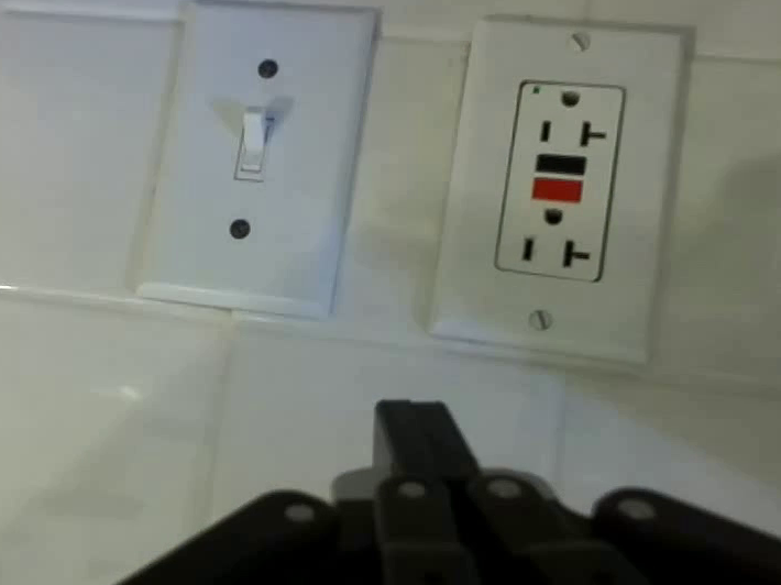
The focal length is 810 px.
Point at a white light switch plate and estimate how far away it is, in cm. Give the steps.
Location: (256, 267)
Edges: (232, 308), (281, 4)
Size in the image = sqrt((281 - 232)^2 + (308 - 4)^2) = 308 px
Actual size ≈ 11.3 cm
Depth = focal length * actual size / size in the image = 810 * 11.3 / 308 = 29.7 cm
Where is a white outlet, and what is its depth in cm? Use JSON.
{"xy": [552, 190], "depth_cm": 26.5}
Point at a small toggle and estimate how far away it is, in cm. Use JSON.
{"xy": [254, 140], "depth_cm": 28.3}
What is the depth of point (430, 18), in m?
0.285
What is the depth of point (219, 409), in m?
0.275
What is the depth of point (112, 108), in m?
0.300
